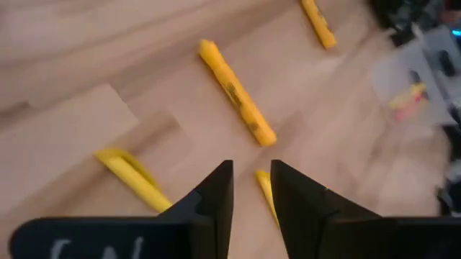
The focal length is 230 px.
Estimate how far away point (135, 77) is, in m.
0.20
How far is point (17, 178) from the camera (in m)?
0.15
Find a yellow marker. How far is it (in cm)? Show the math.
Location: (260, 128)
Edges: (201, 40), (271, 145)
Size in the image = √((271 − 201)² + (145 − 40)²) = 126 px
Physical size ≈ 12.6 cm
Depth = focal length × physical size / size in the image = 230 × 12.6 / 126 = 23.0 cm
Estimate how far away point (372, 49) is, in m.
0.44
